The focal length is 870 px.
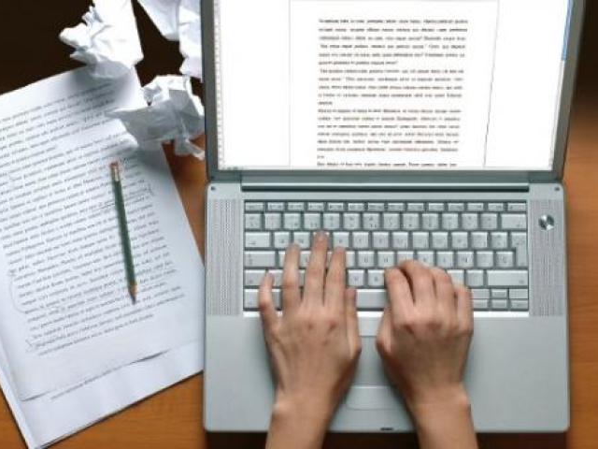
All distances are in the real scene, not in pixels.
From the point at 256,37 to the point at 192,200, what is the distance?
6.8 inches

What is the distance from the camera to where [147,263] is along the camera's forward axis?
0.81 m

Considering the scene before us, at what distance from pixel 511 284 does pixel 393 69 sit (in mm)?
217

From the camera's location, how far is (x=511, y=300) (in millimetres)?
772

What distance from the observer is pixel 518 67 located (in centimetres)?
74

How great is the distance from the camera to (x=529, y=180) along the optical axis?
785 millimetres

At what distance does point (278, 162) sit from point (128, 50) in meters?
0.17

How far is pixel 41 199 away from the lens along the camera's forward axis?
799mm

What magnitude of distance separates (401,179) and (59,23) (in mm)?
351

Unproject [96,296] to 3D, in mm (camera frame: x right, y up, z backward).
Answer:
(-188, -67, -802)

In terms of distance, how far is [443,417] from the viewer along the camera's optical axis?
0.75 m

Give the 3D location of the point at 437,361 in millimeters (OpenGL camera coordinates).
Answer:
(121, -119, -757)

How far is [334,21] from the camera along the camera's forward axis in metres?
0.73

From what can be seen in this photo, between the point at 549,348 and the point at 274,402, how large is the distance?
248 mm

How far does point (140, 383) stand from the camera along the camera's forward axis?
0.80m

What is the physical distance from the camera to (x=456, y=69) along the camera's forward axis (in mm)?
744

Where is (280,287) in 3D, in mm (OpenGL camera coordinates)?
(-16, -56, -770)

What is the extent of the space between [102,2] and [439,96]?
1.04 ft
